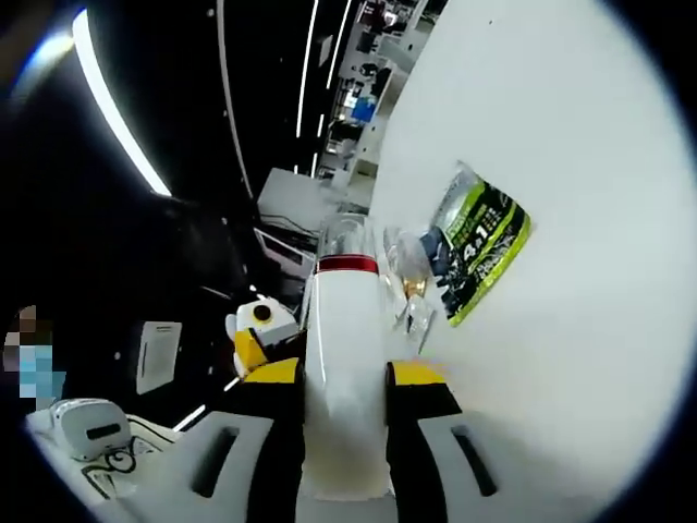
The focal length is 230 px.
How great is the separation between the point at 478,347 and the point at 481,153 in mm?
194

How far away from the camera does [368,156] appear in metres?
2.771

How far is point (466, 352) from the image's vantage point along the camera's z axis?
15.8 cm

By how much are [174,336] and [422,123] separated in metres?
2.979

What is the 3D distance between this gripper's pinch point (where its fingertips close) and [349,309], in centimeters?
4.2

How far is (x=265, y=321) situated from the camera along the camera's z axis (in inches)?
10.21

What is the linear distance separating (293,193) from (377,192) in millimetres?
4255

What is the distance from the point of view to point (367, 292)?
11.0 cm

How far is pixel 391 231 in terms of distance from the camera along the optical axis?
0.382 meters

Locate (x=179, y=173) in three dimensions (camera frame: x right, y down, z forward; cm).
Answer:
(-201.3, -108.3, 213.5)

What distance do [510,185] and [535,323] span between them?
113mm

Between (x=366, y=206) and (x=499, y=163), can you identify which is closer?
(x=499, y=163)

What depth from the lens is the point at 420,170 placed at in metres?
0.380

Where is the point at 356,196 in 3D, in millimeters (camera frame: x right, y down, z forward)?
(193, -1073, 3652)

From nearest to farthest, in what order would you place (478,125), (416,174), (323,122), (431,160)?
(478,125), (431,160), (416,174), (323,122)

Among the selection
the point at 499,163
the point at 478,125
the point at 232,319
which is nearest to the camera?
the point at 499,163

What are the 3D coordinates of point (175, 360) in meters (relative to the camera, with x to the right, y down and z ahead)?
(-2.119, 1.222, 2.146)

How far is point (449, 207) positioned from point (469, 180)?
4.3 centimetres

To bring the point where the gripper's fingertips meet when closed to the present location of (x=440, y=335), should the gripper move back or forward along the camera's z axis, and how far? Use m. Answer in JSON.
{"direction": "forward", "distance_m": 0.075}

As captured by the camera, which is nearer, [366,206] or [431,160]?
[431,160]

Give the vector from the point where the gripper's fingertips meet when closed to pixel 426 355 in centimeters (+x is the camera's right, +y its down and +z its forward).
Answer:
(7.3, 4.0, 8.7)

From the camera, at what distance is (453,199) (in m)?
0.234

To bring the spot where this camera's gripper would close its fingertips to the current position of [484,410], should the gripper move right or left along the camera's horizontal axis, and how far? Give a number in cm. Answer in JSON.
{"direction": "right", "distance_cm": 8.4}

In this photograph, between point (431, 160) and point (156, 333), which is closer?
point (431, 160)

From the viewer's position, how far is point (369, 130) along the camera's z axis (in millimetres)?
2440

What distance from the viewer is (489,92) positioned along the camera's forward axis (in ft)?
0.588

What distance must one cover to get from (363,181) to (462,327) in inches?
149.31
